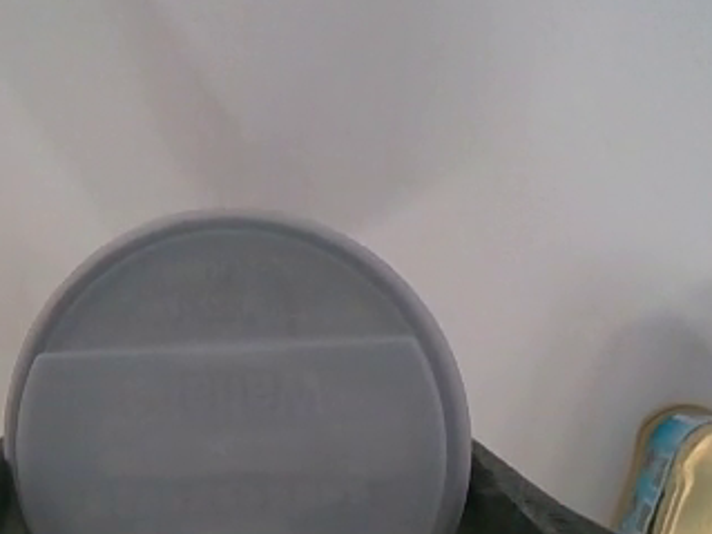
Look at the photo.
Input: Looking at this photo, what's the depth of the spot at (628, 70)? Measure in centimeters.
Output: about 33.7 centimeters
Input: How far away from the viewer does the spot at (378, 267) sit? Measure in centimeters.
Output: about 12.0 centimeters
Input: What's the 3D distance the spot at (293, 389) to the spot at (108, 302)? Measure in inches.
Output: about 1.1 inches
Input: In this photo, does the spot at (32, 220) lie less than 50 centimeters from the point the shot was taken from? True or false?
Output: true
